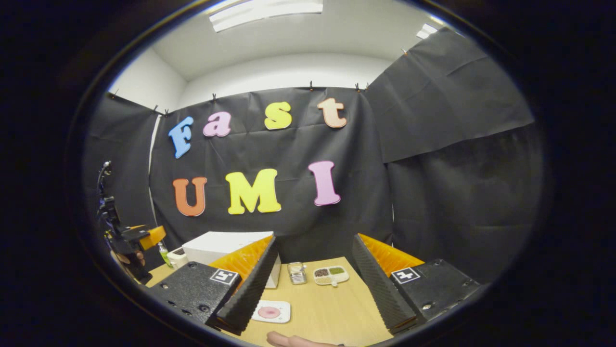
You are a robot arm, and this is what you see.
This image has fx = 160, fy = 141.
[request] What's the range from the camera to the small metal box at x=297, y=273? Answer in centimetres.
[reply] 61.9 centimeters
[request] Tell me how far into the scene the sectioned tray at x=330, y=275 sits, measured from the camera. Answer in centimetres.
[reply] 60.0 centimeters
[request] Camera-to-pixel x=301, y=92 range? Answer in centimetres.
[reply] 101.7 centimeters
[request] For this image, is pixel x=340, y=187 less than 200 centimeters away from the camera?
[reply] yes
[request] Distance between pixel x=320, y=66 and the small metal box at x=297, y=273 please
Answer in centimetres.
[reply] 194.6 centimeters
